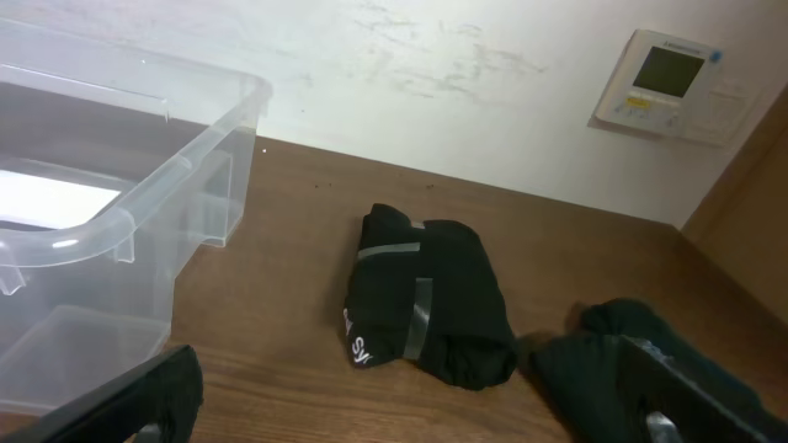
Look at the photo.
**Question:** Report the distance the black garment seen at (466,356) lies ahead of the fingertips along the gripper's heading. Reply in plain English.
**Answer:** Looking down the gripper's axis, the fingertips are behind the black garment seen at (466,356) by 5.8 in.

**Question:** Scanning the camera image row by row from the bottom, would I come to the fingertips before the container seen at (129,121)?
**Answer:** Yes.

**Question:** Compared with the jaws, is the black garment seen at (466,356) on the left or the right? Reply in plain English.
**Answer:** To line up with the black garment seen at (466,356), the gripper must shift right.

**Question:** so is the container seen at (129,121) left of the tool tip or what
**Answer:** yes

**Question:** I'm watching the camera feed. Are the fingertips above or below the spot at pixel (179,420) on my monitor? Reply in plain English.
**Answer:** In the photo, the fingertips are above the spot at pixel (179,420).

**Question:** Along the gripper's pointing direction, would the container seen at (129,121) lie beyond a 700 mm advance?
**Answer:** no

